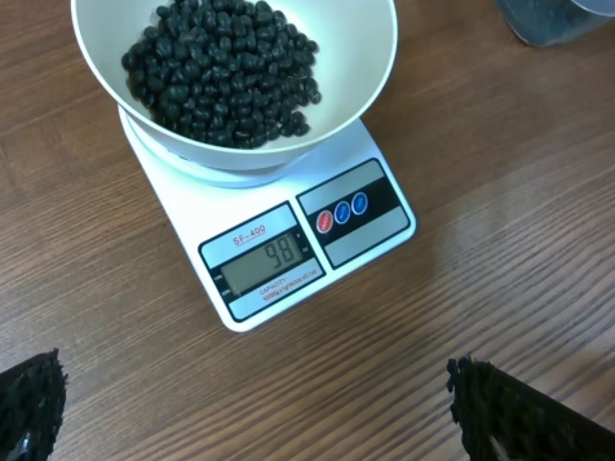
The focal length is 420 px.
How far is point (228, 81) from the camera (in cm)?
25.8
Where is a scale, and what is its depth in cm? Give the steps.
Location: (283, 225)
Endpoints: (173, 224), (362, 125)
Apparent span = √((362 − 173)² + (224 − 125)²) = 213 px
True span ≈ 14.9 cm
Distance = focal length × true span ÷ apparent span = 420 × 14.9 ÷ 213 = 29.4 cm
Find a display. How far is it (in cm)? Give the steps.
Location: (277, 255)
Endpoints: (227, 282), (296, 245)
Apparent span = √((296 − 227)² + (282 − 245)²) = 78 px
True span ≈ 5.1 cm
Distance = focal length × true span ÷ apparent span = 420 × 5.1 ÷ 78 = 27.5 cm
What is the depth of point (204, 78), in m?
0.255
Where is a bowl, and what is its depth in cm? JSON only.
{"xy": [349, 23], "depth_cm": 26.0}
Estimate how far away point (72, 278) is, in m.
0.269
